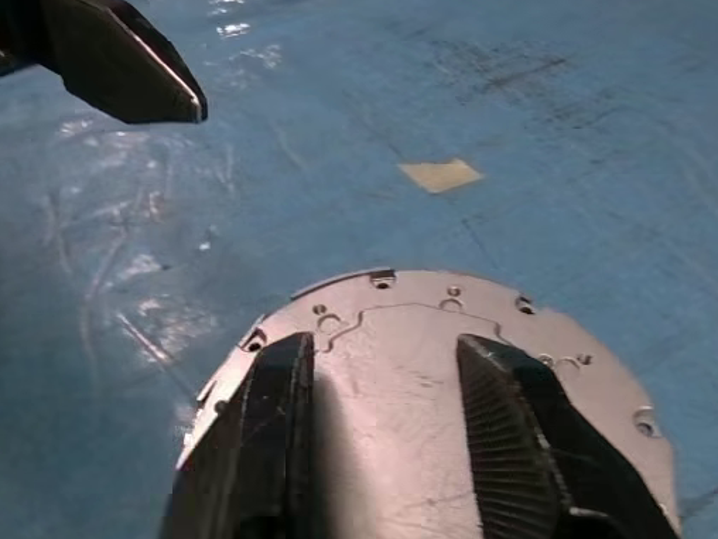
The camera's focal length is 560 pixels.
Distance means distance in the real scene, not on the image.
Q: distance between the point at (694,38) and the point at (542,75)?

89 millimeters

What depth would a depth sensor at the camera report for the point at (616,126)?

253 millimeters

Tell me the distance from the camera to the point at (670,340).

168 millimeters

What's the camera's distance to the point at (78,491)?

147 millimeters

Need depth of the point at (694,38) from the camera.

308 millimeters

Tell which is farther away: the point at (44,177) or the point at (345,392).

The point at (44,177)

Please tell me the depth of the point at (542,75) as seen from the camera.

291 millimeters

